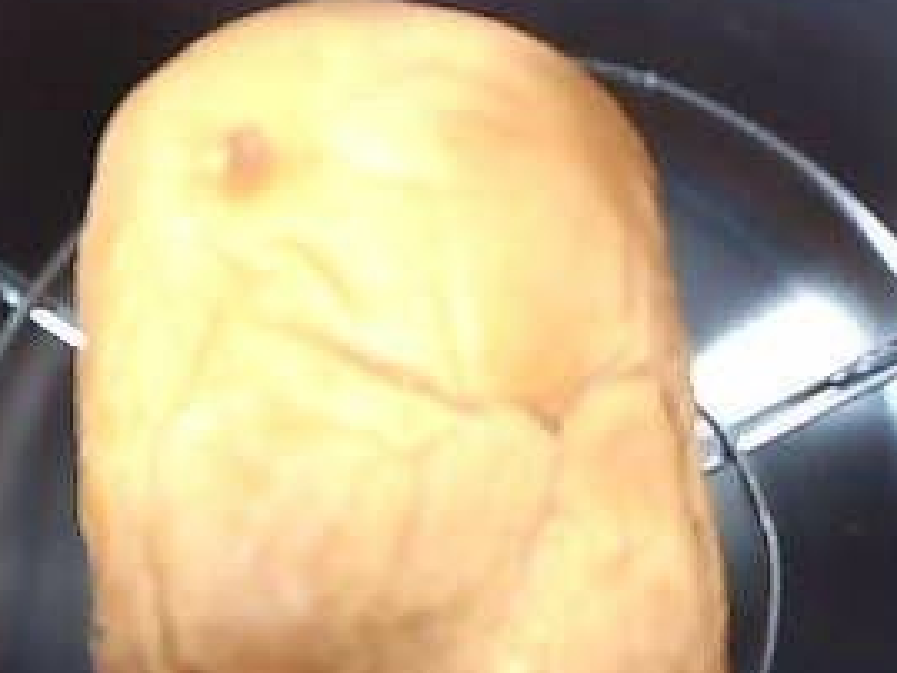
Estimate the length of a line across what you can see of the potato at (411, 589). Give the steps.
True size ≈ 4.3 cm
Endpoints: (96, 616), (720, 563)
Apparent size = √((720 − 96)² + (616 − 563)²) = 626 px
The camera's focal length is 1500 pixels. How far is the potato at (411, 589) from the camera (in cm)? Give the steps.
Depth = focal length × true size ÷ apparent size = 1500 × 4.3 ÷ 626 = 10.3 cm
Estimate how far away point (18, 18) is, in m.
0.13
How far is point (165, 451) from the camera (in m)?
0.10
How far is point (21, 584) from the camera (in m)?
0.17
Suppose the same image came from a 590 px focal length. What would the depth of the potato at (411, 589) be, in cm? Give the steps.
Depth = focal length × true size ÷ apparent size = 590 × 4.3 ÷ 626 = 4.1 cm
